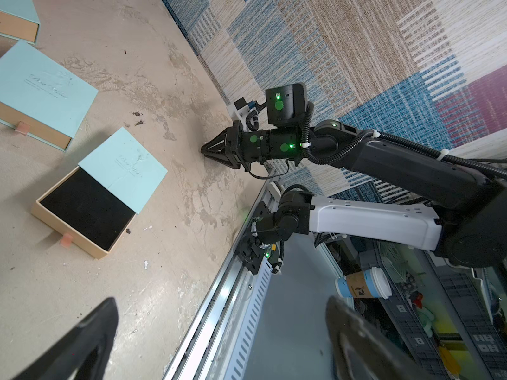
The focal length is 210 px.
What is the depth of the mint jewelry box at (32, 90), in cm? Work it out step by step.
True span ≈ 9.3 cm
Edges: (13, 128), (50, 58)
Span in pixels = sqrt((50 - 13)^2 + (128 - 58)^2) = 79 px
Distance from the camera = focal length * true span / span in pixels = 210 * 9.3 / 79 = 24.7 cm
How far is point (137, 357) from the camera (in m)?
0.25
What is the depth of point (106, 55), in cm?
38.9
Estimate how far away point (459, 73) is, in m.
0.48
